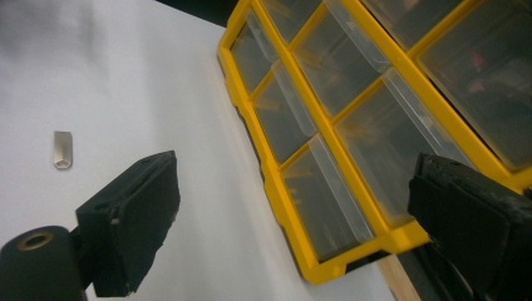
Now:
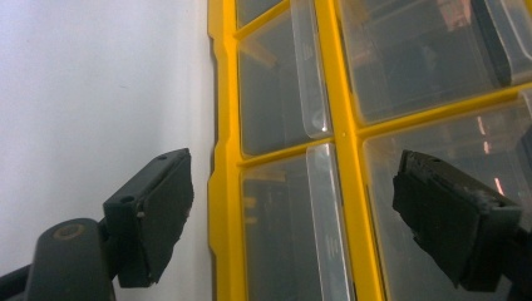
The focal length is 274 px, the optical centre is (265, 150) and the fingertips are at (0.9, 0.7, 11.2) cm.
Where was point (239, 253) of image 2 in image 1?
[297, 221]
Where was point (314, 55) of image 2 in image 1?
[295, 94]
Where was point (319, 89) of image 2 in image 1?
[303, 110]
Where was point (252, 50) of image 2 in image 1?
[262, 104]
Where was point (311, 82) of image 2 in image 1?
[298, 107]
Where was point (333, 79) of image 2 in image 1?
[308, 102]
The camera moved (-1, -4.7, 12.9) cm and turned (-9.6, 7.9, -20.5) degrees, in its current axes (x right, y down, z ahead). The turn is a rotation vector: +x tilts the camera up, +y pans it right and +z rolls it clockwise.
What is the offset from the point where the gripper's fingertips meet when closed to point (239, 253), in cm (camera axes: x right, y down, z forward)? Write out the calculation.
Match in image 1: (297, 221)
Lens distortion: small
Without the rotation = (297, 221) rotated by (9.6, -7.9, 20.5) degrees = (241, 174)
Disparity in y = 174 - 253 = -79 px
Pixels from centre = 174 - 150 = 24 px
Depth = (focal length * move down - pixels from centre * move ahead) / disparity = (274 * (-4.7) - 24 * 12.9) / (-79) = (-1287.8 - 309.6) / (-79) = -1597.4 / (-79) = 20.2 cm
Right of the camera: about -2.0 cm
Down from the camera: about 7.8 cm
From the fingertips = (right, down, depth) - fingertips = (-2.0, 7.8, 20.2) - (0.9, 0.7, 11.2) = (-2.9, 7.1, 9.0) cm
Between the fingers? no
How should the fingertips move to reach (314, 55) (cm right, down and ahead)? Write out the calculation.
Match in image 1: (295, 94)
Lens distortion: small
Without the rotation = (295, 94) rotated by (9.6, -7.9, 20.5) degrees = (285, 54)
Disparity in x = 285 - 314 = -29 px
Pixels from centre = 285 - 265 = 20 px
Depth = (focal length * move right - pixels from centre * move ahead) / disparity = (274 * (-1) - 20 * 12.9) / (-29) = (-274 - 258) / (-29) = -532 / (-29) = 18.3 cm
Right of the camera = (x - centre x) * depth / focal length = (314 - 265) * 18.3 / 274 = 3.3 cm
Down from the camera = (y - centre y) * depth / focal length = (55 - 150) * 18.3 / 274 = -6.3 cm
From the fingertips = (right, down, depth) - fingertips = (3.3, -6.3, 18.3) - (0.9, 0.7, 11.2) = (2.4, -7.0, 7.1) cm
Between the fingers? no
